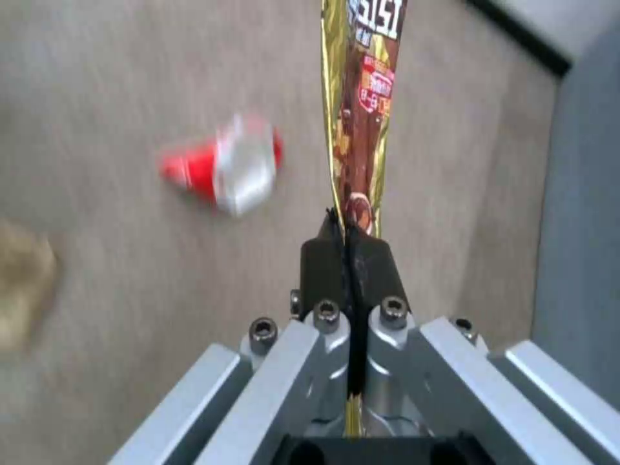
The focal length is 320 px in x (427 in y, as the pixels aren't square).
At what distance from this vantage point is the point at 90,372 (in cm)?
29.0

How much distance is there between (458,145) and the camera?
616mm

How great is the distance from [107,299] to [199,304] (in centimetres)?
8.9

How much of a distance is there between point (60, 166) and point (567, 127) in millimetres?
847

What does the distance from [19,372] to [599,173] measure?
2.335 feet

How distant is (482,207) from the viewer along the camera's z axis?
0.56 metres

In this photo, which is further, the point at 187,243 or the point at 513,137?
the point at 513,137

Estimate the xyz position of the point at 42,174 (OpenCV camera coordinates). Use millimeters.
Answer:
(-298, -50, 348)

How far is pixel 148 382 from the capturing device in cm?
30.1

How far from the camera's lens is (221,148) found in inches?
15.24

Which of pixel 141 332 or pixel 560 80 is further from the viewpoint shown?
pixel 560 80

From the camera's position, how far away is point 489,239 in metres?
0.54

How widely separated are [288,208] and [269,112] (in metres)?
0.14

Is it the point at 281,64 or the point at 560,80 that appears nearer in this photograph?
the point at 281,64

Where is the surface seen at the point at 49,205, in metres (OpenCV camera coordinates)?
(-0.282, -0.023, 0.337)

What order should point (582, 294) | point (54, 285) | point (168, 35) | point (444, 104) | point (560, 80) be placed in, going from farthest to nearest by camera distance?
point (560, 80), point (444, 104), point (168, 35), point (582, 294), point (54, 285)

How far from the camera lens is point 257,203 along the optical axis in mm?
420

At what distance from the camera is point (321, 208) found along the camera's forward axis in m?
0.45

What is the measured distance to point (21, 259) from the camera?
11.09 inches

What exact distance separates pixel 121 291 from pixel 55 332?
0.192 ft

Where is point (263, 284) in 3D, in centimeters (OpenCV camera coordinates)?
(-5.7, 4.5, 37.7)

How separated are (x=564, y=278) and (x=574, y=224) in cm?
7.8

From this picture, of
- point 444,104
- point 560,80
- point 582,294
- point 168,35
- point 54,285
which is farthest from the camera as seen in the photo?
point 560,80
